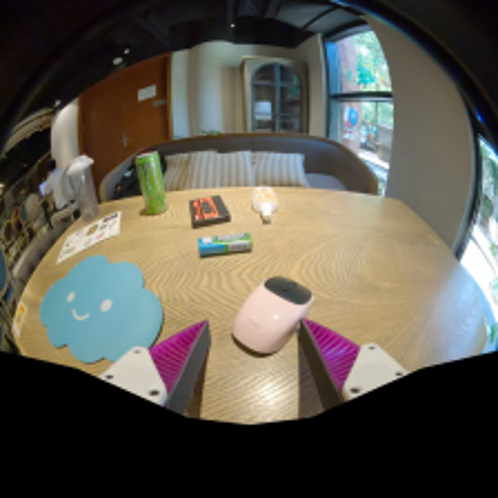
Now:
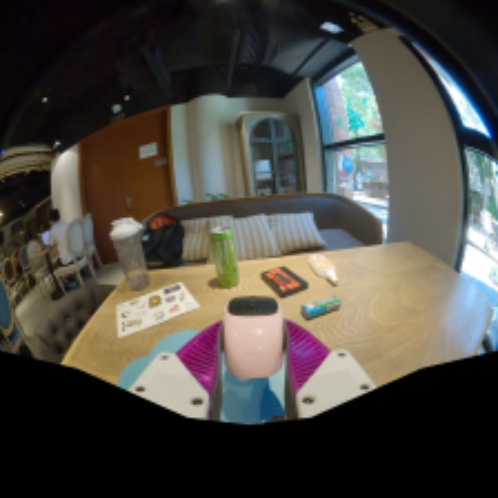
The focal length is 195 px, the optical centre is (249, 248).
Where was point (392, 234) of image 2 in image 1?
[389, 192]
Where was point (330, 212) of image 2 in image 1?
[322, 156]
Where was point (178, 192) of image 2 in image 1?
[174, 130]
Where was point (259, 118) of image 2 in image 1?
[263, 63]
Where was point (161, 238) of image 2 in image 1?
hidden
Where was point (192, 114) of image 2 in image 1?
[194, 58]
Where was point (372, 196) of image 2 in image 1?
[375, 151]
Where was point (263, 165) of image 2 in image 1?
[264, 107]
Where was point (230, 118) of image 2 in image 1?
[233, 62]
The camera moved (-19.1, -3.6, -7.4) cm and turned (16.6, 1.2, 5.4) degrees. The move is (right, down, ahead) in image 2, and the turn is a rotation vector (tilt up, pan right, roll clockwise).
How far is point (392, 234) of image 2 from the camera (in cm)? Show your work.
Match in image 1: (389, 192)
Lens distortion: too large to triangulate
Depth by eye ≈ 117.9 cm
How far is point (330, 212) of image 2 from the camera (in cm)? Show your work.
Match in image 1: (322, 156)
Lens distortion: too large to triangulate
Depth by eye ≈ 147.8 cm
